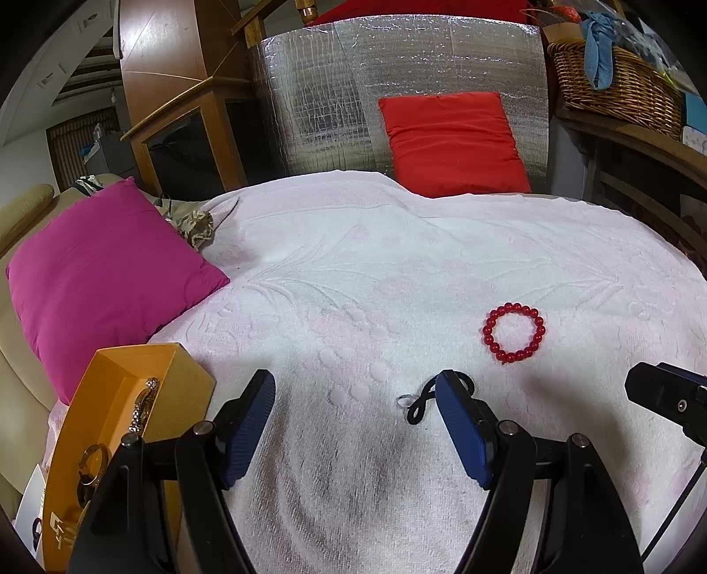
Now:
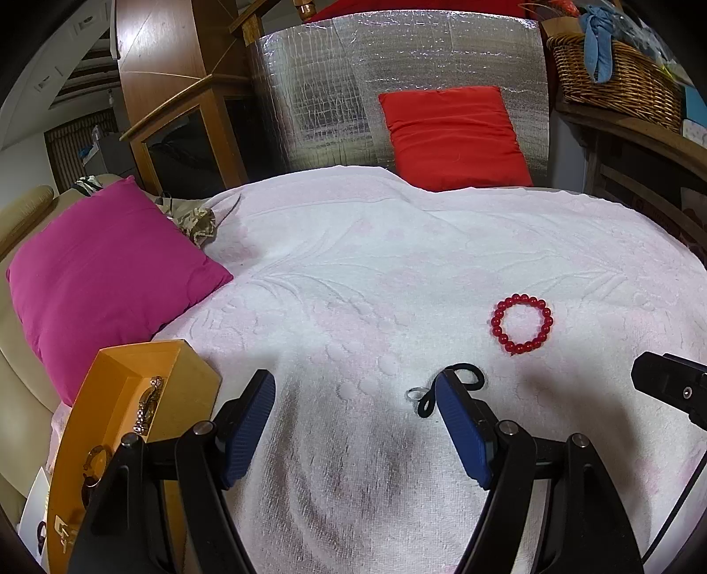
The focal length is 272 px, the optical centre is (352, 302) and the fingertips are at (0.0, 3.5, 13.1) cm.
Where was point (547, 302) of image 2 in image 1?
[540, 311]
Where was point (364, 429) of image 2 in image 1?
[354, 434]
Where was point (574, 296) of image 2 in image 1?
[568, 305]
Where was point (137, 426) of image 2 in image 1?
[133, 427]
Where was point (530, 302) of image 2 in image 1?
[523, 311]
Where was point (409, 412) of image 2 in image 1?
[399, 419]
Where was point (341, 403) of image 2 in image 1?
[332, 409]
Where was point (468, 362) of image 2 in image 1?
[459, 370]
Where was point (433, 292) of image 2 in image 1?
[426, 299]
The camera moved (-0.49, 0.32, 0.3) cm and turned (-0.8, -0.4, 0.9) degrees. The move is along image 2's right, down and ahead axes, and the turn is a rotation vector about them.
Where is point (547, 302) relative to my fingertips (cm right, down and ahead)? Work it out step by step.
Match in image 1: (540, 311)
Lens distortion: too large to triangulate
Depth ≈ 22.5 cm
Right of the camera ≈ 19.9 cm
Down from the camera ≈ -0.1 cm
Offset = (right, down, depth) - fingertips = (19.9, -0.1, 22.5) - (0.0, 3.5, 13.1) = (19.9, -3.6, 9.4) cm
Between the fingers? no
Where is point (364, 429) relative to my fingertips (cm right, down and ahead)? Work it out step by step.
Match in image 1: (354, 434)
Lens distortion: small
Without the rotation = (354, 434) rotated by (0.8, 0.4, -0.9) degrees = (358, 429)
Disparity in x = 358 - 364 = -6 px, too small to triangulate
Depth ≈ 18.6 cm
Right of the camera ≈ 0.9 cm
Down from the camera ≈ 9.4 cm
Offset = (right, down, depth) - fingertips = (0.9, 9.4, 18.6) - (0.0, 3.5, 13.1) = (0.9, 5.9, 5.5) cm
Between the fingers? no
